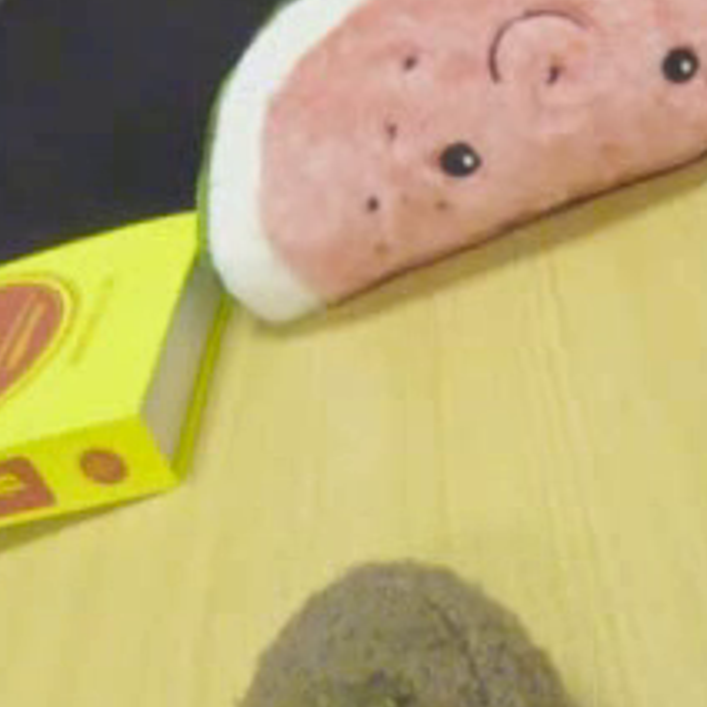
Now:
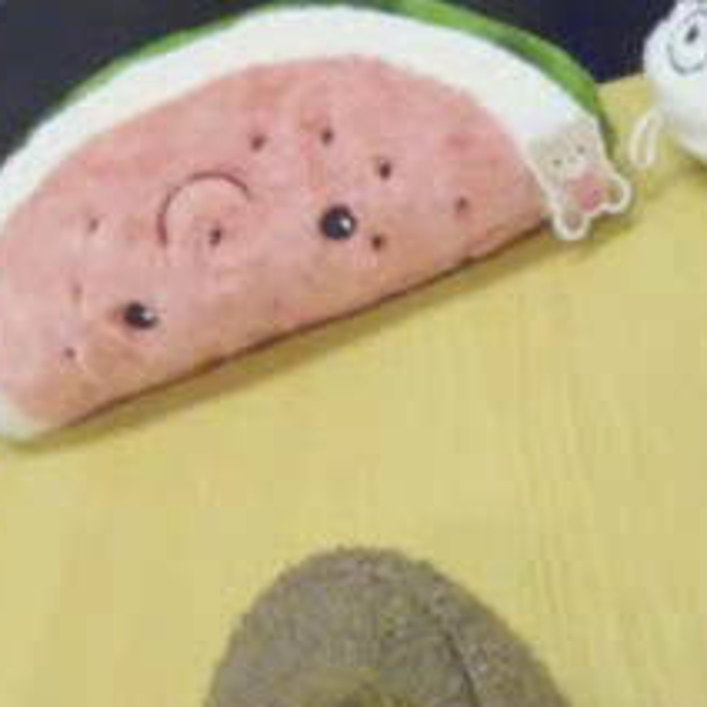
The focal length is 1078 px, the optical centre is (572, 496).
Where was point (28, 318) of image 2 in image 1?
[326, 166]
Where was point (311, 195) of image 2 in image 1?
[657, 34]
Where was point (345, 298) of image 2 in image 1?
[674, 148]
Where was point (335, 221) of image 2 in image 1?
[678, 63]
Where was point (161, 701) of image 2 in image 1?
[621, 540]
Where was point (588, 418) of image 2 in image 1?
out of view
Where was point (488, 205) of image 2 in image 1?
out of view
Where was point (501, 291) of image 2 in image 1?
out of view
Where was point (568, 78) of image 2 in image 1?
out of view
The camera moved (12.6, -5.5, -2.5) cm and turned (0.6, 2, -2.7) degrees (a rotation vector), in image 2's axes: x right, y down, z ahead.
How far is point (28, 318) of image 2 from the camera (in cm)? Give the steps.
Match in image 1: (326, 166)
Lens distortion: too large to triangulate
Estimated depth ~ 40.4 cm
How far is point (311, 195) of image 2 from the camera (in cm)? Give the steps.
Match in image 1: (657, 34)
Lens distortion: too large to triangulate
Estimated depth ~ 38.7 cm
